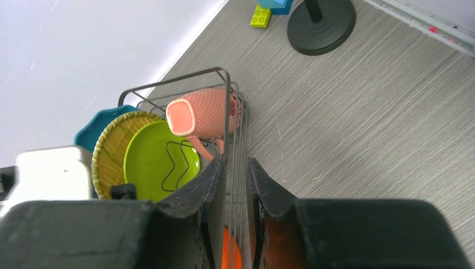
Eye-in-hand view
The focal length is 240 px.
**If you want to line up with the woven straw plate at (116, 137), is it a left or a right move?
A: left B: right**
A

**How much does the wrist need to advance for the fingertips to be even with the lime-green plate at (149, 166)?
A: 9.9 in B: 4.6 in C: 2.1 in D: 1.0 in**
B

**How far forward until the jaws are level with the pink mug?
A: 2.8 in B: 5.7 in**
B

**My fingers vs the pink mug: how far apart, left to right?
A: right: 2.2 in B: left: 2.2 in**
B

